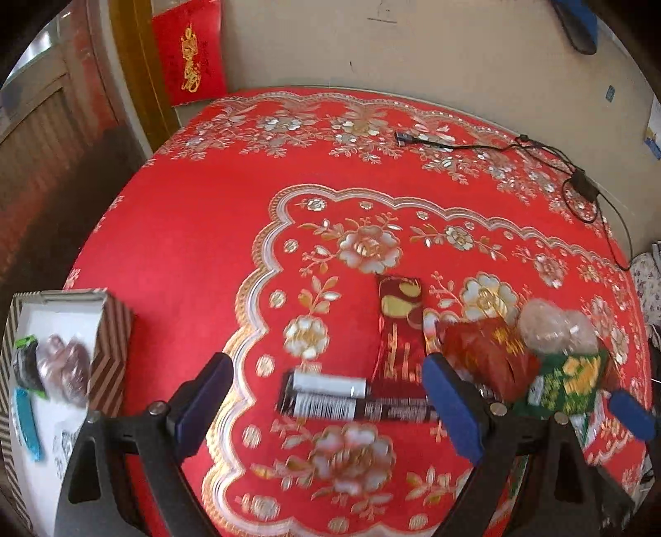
Estimate the distance that separates the long red-and-gold packet at (x=401, y=326) and the red floral cloth at (x=207, y=231).
=> 16.8 cm.
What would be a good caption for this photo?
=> Packaged snacks on a red floral tablecloth
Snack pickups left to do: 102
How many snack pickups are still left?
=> 102 pickups
Looking at this photo, what's the depth of the dark bar-shaped snack pack at (x=355, y=403)?
=> 12.6 cm.
What is the distance between the camera and the red wrapped snack at (x=488, y=355)?
=> 11.7 cm.
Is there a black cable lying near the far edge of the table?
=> Yes, a black cable lies there.
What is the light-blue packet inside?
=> The striped box.
